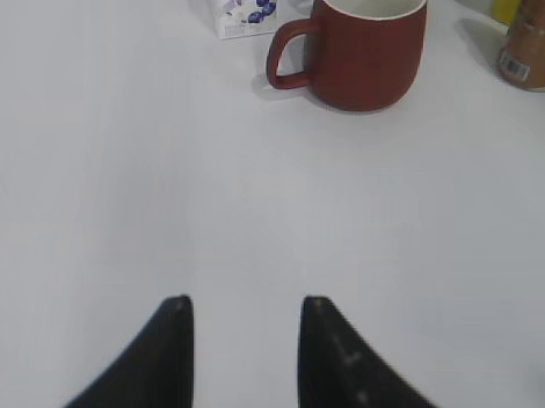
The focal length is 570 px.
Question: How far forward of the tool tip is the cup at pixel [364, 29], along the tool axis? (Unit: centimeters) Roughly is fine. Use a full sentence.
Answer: Depth-wise, along the approach, the cup at pixel [364, 29] lies in front of the fingers by 30 centimeters.

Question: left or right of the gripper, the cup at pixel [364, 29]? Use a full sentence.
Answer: Relative to the end effector, the cup at pixel [364, 29] falls on the right.

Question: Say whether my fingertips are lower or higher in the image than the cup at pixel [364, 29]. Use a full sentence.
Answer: In the image, the fingertips appear lower than the cup at pixel [364, 29].

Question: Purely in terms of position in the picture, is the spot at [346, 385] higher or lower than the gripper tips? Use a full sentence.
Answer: In the picture, the spot at [346, 385] appears lower than the gripper tips.

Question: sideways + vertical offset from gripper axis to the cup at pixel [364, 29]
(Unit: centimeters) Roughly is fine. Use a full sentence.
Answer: The alignment correction needed for the cup at pixel [364, 29] in the gripper frame is 9 centimeters to the right and 3 centimeters up.

